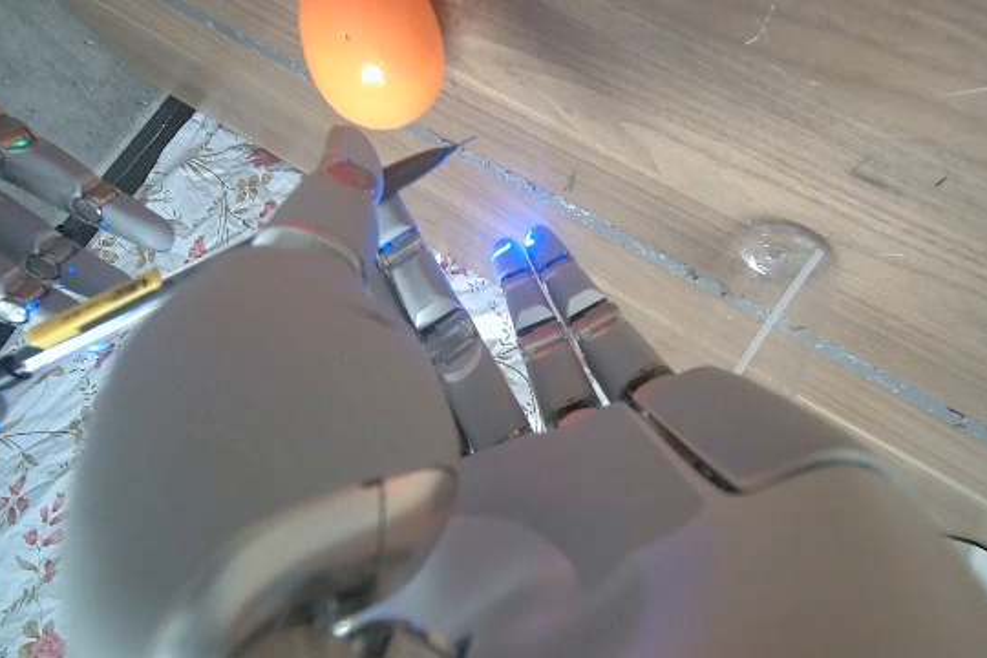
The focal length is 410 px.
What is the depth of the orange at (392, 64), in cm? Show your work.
True span ≈ 7.0 cm
Edges: (307, 64), (443, 64)
Span in pixels = 443 - 307 = 136 px
Distance = focal length * true span / span in pixels = 410 * 7.0 / 136 = 21.1 cm
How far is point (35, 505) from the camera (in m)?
0.553
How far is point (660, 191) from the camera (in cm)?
25.6
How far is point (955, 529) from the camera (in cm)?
44.5
